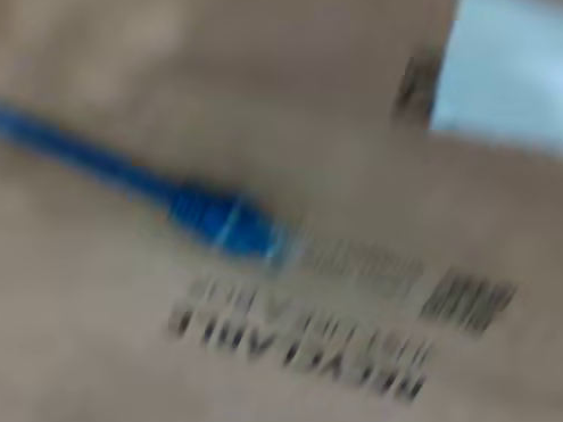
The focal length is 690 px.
Q: Checking: how far is the point at 44,9 from my camera right now?
A: ~27.5 centimetres
Q: What is the distance between the camera and the point at 209,117?
A: ~28.9 centimetres
Q: Guess how far the point at 74,317 is from the lens.
A: ~32.0 centimetres
Q: What's the length of the vector from the point at 11,365 to the point at 157,123?
A: ~13.8 centimetres
